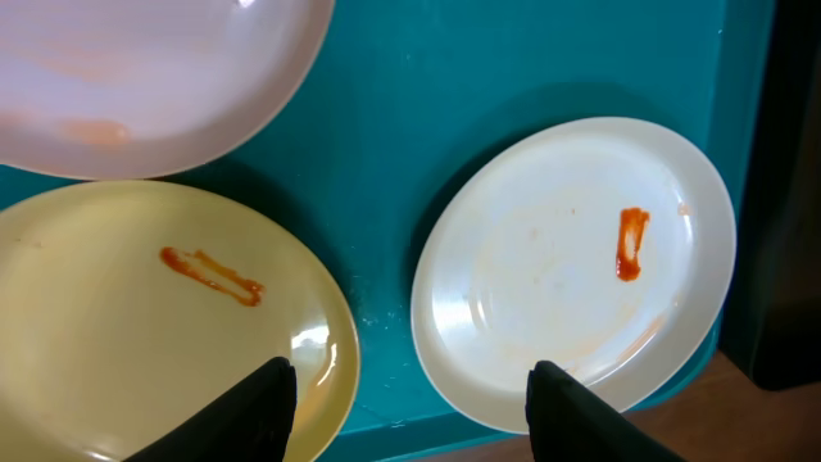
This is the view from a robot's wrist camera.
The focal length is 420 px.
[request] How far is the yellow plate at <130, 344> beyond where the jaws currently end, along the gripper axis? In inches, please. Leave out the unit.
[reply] 3.6
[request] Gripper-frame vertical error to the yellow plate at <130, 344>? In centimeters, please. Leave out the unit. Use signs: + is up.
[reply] -7.1
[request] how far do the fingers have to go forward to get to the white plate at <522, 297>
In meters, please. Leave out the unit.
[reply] 0.127
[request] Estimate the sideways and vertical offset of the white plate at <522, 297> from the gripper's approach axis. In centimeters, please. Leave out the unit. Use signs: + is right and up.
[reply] +6.4, -6.6
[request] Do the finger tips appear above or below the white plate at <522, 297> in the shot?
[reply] below
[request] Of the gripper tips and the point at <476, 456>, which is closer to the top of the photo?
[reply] the gripper tips
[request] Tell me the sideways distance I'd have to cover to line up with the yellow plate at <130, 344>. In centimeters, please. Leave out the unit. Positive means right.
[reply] -14.2
